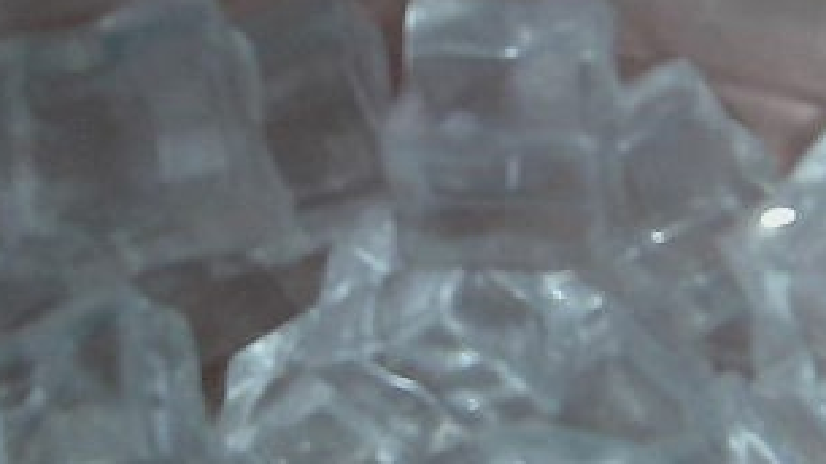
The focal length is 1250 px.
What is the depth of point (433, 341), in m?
0.139
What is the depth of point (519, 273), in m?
0.138
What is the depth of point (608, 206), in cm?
13.3
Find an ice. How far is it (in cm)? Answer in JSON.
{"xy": [498, 138], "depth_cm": 12.9}
